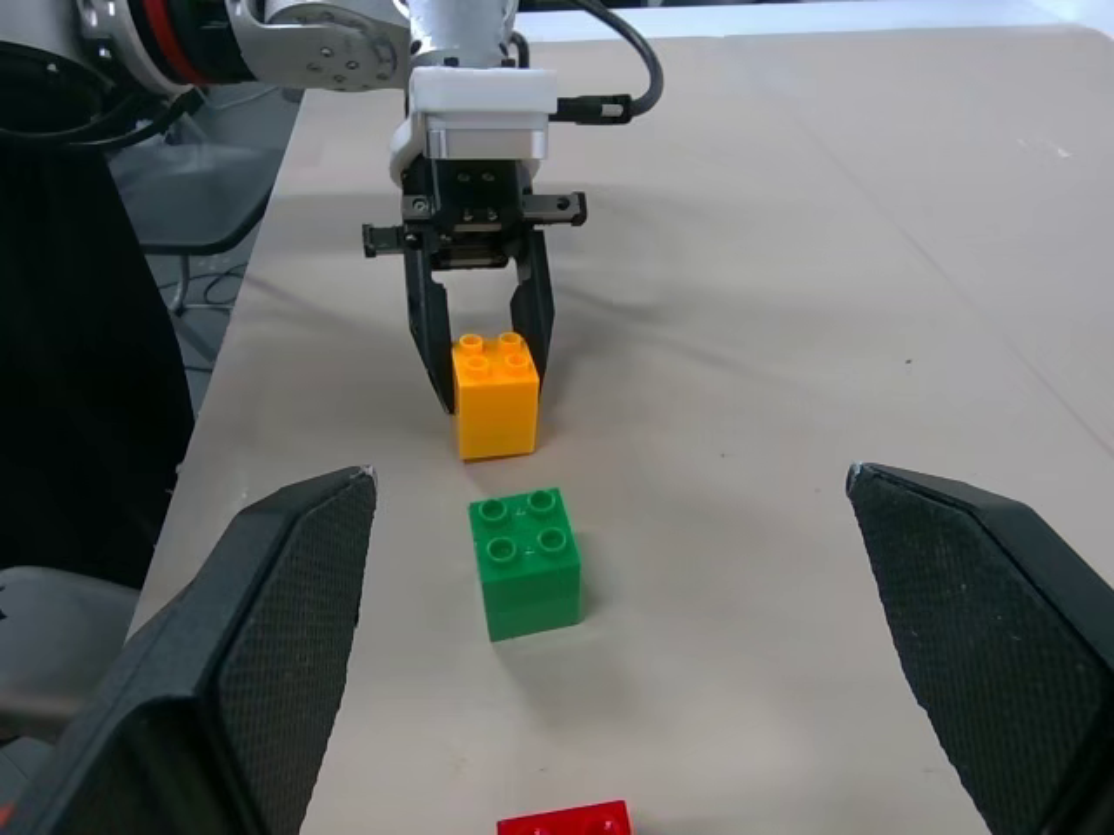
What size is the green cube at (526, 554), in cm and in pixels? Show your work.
Real size ≈ 4.2 cm
Endpoints: (517, 496), (539, 629)
Size in the image = sqrt((539 - 517)^2 + (629 - 496)^2) = 135 px
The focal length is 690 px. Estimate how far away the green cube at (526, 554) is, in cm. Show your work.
Distance from the camera = focal length * real size / size in the image = 690 * 4.2 / 135 = 21.5 cm
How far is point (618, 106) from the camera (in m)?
0.305
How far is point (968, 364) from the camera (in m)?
0.313
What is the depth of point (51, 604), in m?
0.334
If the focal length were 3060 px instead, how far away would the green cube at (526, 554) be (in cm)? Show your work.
Distance from the camera = focal length * real size / size in the image = 3060 * 4.2 / 135 = 95.2 cm
